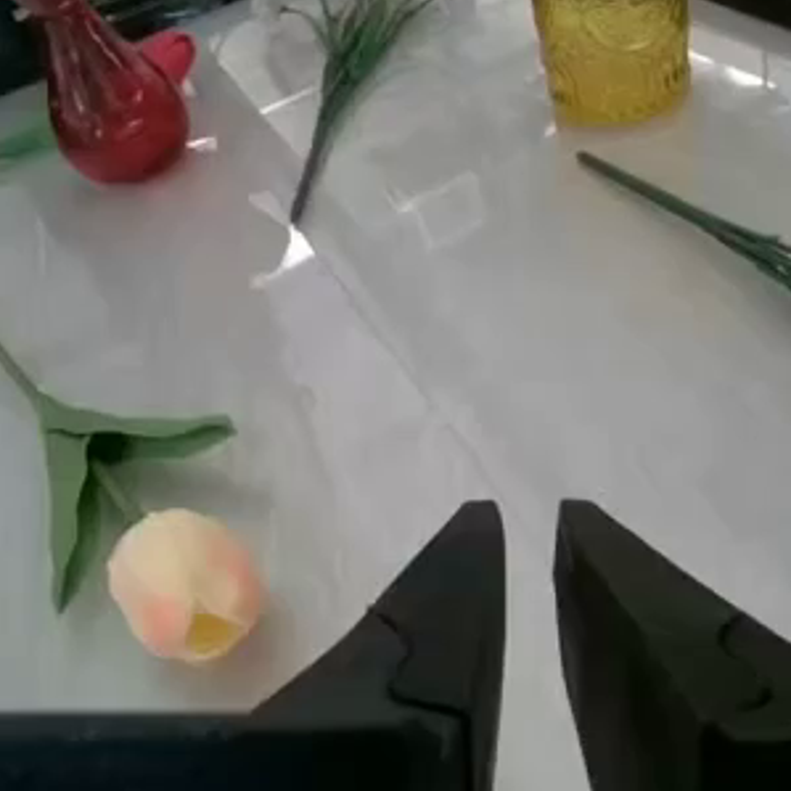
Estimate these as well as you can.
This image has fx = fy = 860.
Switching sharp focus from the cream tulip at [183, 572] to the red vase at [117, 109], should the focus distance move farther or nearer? farther
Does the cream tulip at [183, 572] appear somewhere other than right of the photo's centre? yes
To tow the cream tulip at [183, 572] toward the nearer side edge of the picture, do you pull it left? yes
